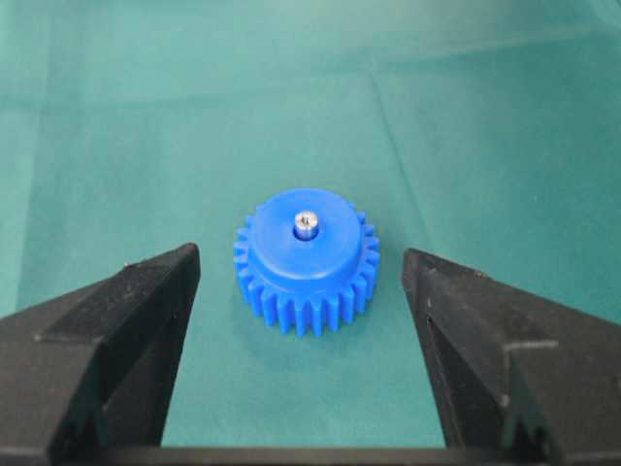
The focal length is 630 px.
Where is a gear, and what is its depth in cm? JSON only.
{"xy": [307, 251], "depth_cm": 32.2}
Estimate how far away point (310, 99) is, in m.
0.450
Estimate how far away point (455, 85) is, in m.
0.453
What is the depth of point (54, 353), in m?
0.089
